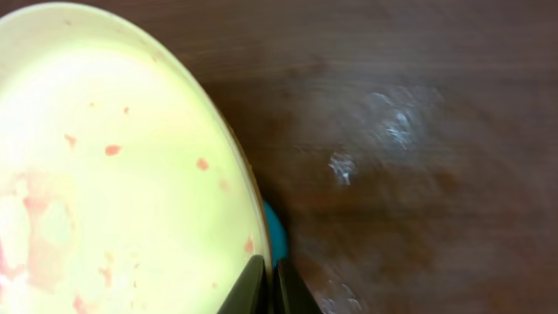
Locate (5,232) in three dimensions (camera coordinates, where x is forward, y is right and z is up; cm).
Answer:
(12.3, -11.2, -3.1)

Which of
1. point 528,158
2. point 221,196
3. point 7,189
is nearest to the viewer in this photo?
point 221,196

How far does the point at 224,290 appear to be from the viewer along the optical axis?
10.2cm

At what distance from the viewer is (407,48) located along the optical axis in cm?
22.3

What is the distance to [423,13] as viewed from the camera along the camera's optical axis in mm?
220

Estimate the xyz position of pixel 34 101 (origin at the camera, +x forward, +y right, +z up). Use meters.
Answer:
(0.115, -0.094, 0.021)

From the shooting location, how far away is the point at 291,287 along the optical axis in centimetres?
7.2

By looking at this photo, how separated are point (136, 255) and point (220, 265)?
32 mm

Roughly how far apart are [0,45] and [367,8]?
0.22 meters

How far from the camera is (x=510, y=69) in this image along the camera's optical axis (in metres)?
0.21

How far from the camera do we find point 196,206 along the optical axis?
102mm

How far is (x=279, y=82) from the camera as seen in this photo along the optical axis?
246 millimetres

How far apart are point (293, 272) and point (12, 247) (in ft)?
0.39

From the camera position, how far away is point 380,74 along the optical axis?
8.95 inches

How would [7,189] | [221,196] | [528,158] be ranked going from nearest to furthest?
1. [221,196]
2. [7,189]
3. [528,158]

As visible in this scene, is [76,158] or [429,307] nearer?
[76,158]

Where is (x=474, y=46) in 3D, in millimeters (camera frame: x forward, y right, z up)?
(213, 132, 74)

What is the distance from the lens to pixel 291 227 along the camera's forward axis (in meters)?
0.24

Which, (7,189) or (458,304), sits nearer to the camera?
(7,189)

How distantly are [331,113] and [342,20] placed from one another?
0.07 meters

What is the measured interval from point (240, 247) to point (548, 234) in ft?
0.70

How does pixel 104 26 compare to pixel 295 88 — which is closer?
pixel 104 26

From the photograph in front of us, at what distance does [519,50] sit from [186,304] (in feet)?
0.80
